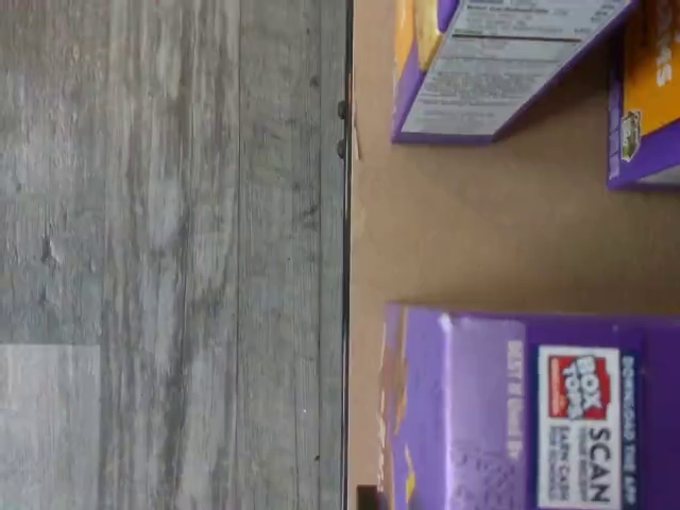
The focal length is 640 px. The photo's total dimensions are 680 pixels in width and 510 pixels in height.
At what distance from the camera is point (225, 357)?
36.7 cm

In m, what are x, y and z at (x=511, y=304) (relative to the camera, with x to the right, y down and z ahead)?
(0.077, 0.018, 0.306)

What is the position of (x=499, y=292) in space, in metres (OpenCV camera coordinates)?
(0.072, 0.012, 0.305)

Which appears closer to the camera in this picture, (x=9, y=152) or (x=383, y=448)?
(x=383, y=448)

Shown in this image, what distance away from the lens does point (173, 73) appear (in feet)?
1.220

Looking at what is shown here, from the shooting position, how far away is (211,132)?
37.2 centimetres

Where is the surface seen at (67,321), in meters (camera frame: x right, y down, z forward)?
(-0.159, 0.031, 0.363)

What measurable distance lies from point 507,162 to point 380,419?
135 mm

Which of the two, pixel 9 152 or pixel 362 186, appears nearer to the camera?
pixel 362 186

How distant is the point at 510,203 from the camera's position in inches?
12.05

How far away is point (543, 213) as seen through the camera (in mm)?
306

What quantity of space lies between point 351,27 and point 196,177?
12.3 cm

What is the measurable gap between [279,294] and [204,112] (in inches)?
4.50

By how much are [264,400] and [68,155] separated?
0.585 ft

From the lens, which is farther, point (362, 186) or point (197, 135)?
point (197, 135)

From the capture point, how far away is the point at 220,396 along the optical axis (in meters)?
0.365

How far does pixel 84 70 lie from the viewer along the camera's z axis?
14.56 inches

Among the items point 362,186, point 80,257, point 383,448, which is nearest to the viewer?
point 383,448

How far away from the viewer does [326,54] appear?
377 millimetres

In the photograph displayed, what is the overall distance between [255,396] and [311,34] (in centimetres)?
21.3

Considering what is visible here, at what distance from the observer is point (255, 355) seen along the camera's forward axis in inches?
14.47

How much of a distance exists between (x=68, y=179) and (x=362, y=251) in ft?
0.598

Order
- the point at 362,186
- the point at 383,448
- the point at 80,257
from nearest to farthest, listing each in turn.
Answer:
1. the point at 383,448
2. the point at 362,186
3. the point at 80,257
